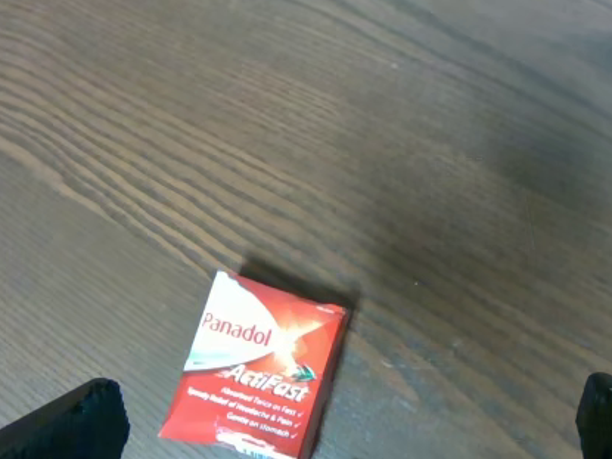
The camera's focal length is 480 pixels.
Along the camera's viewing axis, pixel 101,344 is 0.286 metres out.
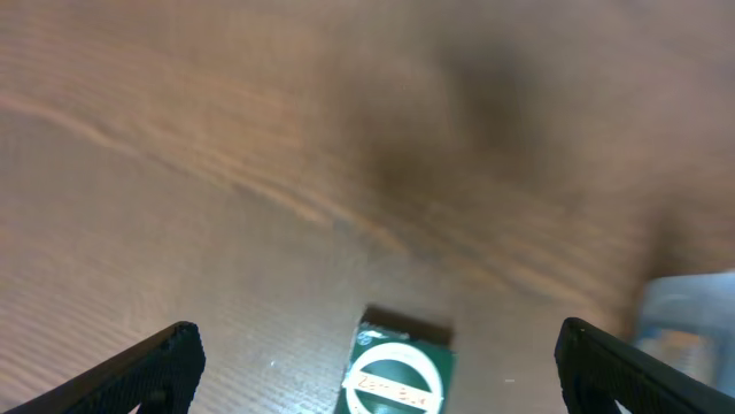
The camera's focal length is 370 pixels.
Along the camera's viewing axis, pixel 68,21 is 0.312 metres out.
